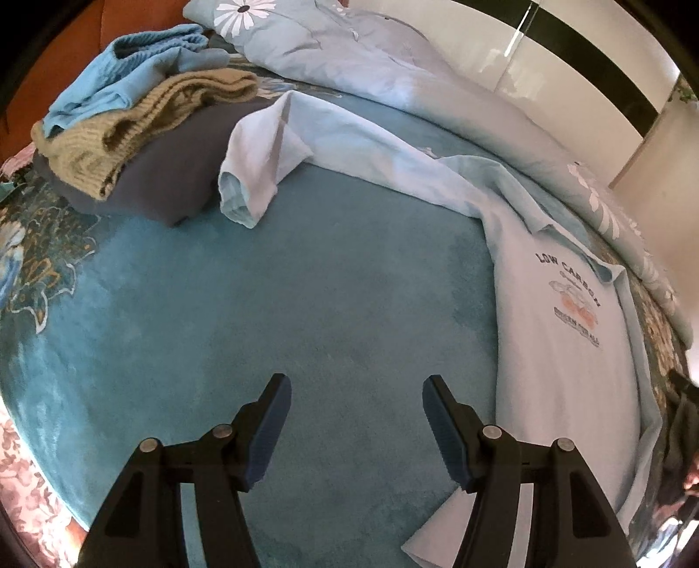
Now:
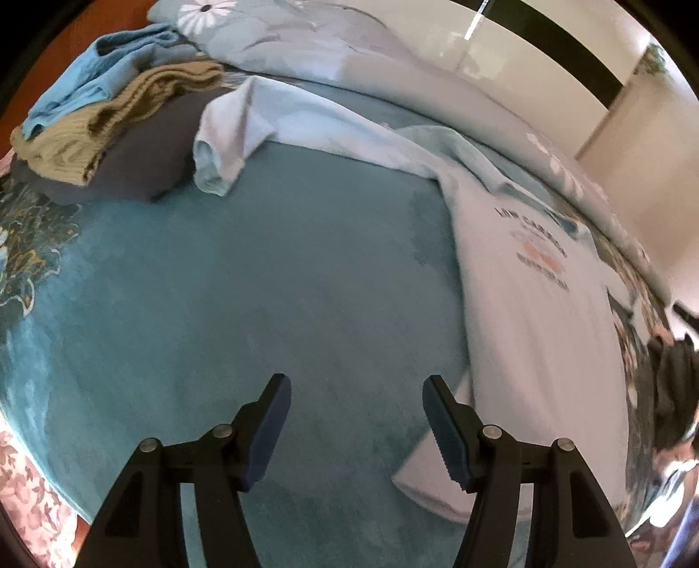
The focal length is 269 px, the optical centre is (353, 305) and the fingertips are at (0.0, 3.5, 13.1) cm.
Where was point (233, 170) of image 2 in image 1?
[263, 199]
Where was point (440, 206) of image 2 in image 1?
[481, 251]
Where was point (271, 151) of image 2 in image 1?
[308, 176]
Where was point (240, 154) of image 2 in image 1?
[272, 179]
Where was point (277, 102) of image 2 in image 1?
[315, 122]
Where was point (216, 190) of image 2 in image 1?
[244, 221]
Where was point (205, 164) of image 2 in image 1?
[231, 196]
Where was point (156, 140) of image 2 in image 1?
[178, 158]
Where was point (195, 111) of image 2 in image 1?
[224, 128]
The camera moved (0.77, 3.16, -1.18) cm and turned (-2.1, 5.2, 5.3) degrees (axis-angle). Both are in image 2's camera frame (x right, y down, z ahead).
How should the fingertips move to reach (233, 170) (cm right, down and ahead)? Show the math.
Same point in image 1: (263, 199)
Lens distortion: too large to triangulate
Depth ≈ 18.1 cm
Right of the camera ≈ -9.7 cm
Down from the camera ≈ -10.9 cm
From the fingertips = (right, down, depth) - fingertips = (-9.7, -10.9, 18.1) - (0.0, 3.5, 13.1) = (-9.7, -14.4, 5.0) cm
Would the fingertips close on that exact spot? no
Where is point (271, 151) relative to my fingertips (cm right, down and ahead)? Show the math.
Same point in image 1: (308, 176)
Lens distortion: too large to triangulate
Depth ≈ 23.4 cm
Right of the camera ≈ -8.4 cm
Down from the camera ≈ -15.8 cm
From the fingertips = (right, down, depth) - fingertips = (-8.4, -15.8, 23.4) - (0.0, 3.5, 13.1) = (-8.4, -19.3, 10.3) cm
Would the fingertips close on that exact spot? no
